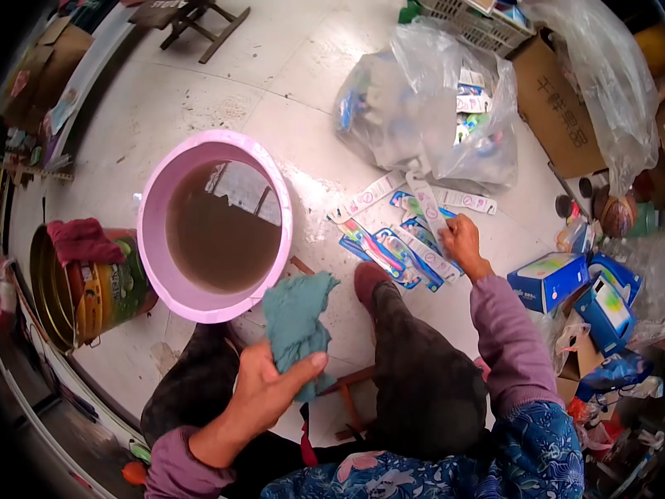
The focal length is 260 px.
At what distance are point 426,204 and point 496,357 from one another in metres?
0.332

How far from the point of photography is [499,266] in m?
0.677

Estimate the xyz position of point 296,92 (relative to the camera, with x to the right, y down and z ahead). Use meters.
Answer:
(-0.111, -0.440, 0.618)

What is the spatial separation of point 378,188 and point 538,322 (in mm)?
652

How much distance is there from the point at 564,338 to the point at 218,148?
41.10 inches

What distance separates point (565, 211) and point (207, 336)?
1.186 m

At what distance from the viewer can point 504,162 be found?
49.5cm

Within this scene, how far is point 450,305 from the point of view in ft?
2.141

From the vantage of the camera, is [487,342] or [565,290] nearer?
[487,342]

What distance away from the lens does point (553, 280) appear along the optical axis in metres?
0.496

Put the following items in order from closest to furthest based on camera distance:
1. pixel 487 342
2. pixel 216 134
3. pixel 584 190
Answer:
pixel 487 342
pixel 216 134
pixel 584 190

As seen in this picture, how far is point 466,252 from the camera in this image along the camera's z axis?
42.1 cm

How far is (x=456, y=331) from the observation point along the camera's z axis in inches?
26.11

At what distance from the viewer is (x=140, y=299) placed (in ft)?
1.747

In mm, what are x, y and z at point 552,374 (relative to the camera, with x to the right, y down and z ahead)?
(264, 159, 196)

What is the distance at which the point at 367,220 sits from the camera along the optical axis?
645 millimetres

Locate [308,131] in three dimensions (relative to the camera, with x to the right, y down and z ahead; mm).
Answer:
(-69, -313, 632)

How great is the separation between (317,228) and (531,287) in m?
0.613

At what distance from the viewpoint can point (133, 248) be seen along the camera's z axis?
1.748 ft

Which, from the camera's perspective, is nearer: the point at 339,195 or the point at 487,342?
the point at 487,342

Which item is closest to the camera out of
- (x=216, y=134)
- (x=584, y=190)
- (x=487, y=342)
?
(x=487, y=342)

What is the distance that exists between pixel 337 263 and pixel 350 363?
277 mm
